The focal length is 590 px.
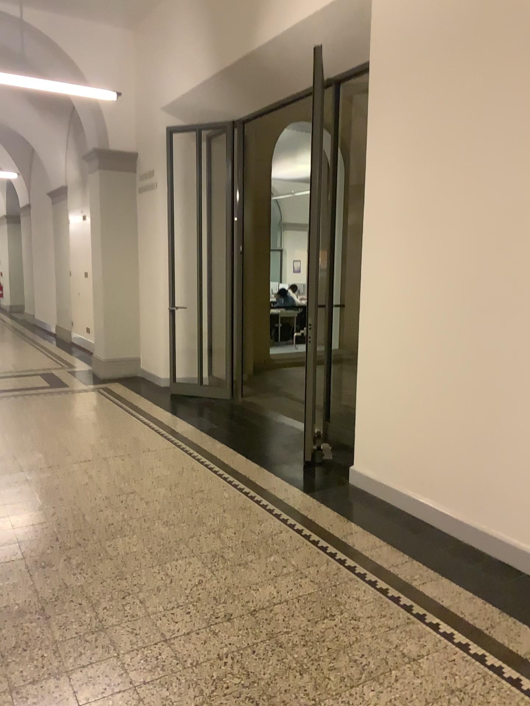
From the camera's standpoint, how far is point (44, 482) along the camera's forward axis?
4.14 metres

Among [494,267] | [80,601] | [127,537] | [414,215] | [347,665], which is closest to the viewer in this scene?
[347,665]

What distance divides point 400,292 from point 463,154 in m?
0.91

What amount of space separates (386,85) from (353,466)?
2581mm

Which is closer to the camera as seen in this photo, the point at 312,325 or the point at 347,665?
the point at 347,665

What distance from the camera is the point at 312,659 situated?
2.33 m

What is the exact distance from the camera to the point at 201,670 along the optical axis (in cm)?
226

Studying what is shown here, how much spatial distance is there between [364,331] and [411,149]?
120cm

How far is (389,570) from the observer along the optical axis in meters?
3.02

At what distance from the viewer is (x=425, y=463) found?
363cm

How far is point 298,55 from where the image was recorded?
15.5ft

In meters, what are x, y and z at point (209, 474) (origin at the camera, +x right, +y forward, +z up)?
(-0.40, 4.39, -0.96)

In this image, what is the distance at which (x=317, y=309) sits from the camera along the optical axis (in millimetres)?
4457

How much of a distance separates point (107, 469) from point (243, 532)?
4.75 feet

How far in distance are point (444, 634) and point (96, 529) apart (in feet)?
6.52

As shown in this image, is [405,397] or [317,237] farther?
[317,237]

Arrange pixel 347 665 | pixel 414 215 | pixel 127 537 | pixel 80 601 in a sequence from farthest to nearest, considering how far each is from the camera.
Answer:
pixel 414 215, pixel 127 537, pixel 80 601, pixel 347 665

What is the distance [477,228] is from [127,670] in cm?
268

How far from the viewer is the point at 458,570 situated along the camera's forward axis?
3.02 meters

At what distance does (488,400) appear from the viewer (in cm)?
320

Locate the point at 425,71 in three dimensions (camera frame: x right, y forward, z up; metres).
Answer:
(0.94, 3.44, 1.60)

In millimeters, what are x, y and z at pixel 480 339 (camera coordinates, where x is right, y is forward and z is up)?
(1184, 3223, 33)

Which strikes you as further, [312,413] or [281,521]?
[312,413]
